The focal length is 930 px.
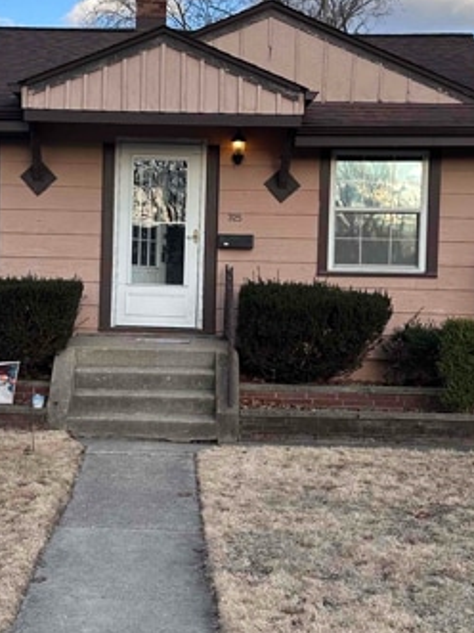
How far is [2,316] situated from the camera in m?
8.74

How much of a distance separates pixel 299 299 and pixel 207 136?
8.09 ft

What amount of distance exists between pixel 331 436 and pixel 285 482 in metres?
1.62

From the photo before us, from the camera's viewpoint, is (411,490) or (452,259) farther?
(452,259)

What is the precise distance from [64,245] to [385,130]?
12.2 ft

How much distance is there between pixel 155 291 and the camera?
34.6 ft

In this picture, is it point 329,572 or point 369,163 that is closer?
point 329,572

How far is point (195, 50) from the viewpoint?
9678 millimetres

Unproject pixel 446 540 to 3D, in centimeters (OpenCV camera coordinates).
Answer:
(122, 131, 558)

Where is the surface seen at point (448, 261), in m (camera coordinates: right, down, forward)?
(2.33, -0.62, 10.65)

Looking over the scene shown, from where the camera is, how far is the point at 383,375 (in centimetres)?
1044

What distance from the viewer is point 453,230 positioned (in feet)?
34.9

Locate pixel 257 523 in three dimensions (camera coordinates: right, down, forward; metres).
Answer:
(0.12, 1.27, 5.76)

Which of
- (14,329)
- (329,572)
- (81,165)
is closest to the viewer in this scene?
(329,572)

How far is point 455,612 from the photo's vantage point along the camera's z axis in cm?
442

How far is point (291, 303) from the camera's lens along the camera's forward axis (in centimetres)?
906

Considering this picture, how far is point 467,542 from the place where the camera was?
5565 mm

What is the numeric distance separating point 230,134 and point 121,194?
1388 millimetres

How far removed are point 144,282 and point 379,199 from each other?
111 inches

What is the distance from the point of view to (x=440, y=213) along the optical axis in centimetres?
1062

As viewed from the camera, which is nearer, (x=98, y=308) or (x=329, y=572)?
(x=329, y=572)

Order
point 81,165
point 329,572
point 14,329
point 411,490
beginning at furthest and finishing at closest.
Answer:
1. point 81,165
2. point 14,329
3. point 411,490
4. point 329,572

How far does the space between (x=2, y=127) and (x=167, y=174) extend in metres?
1.92
